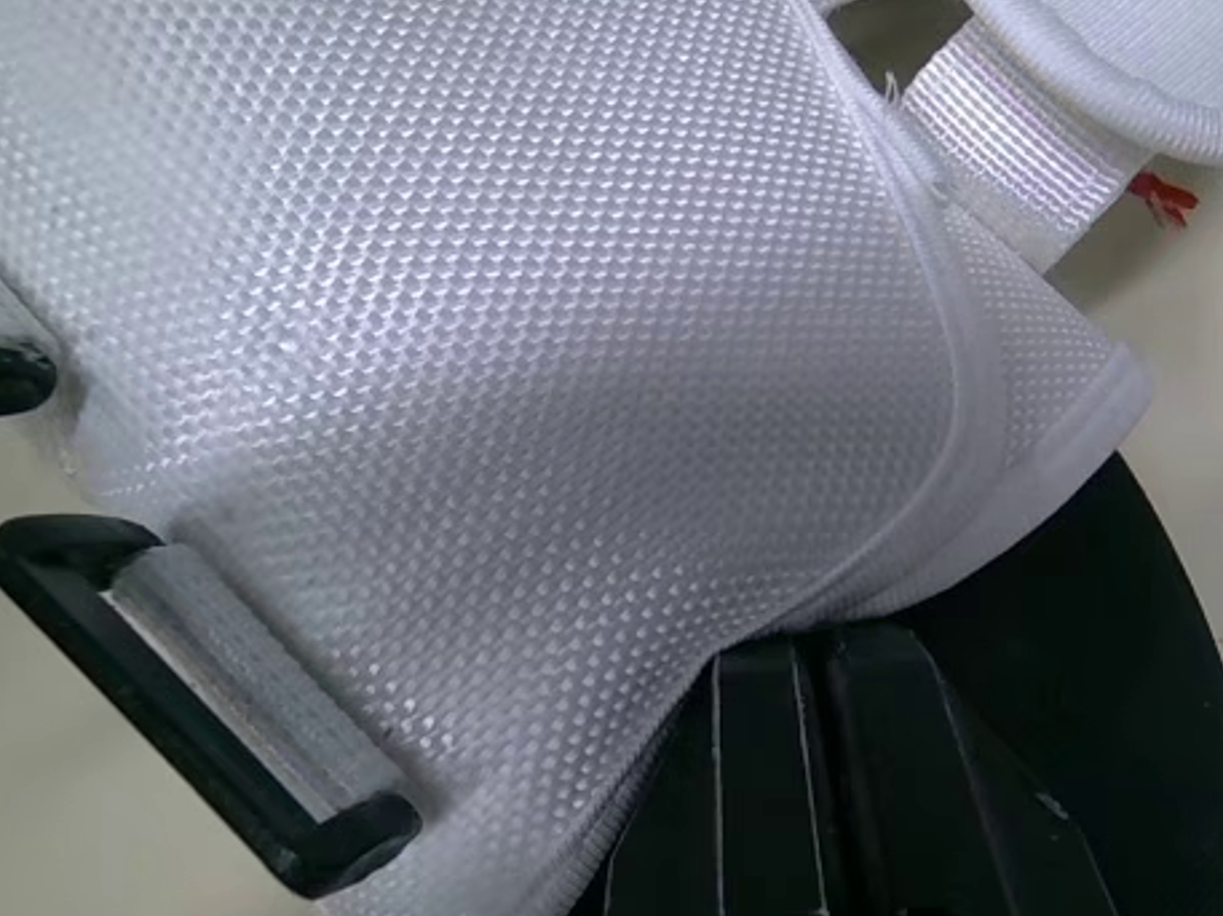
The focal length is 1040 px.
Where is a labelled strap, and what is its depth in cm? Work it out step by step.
Location: (1034, 167)
Opposite edges: (922, 69), (1097, 215)
Size in pixels = sqrt((1097 - 922)**2 + (215 - 69)**2) = 228 px
Actual size ~ 2.4 cm
Distance = focal length * actual size / size in pixels = 1040 * 2.4 / 228 = 10.9 cm
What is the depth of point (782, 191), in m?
0.09
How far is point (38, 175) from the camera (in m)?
0.08
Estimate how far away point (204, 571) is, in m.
0.07
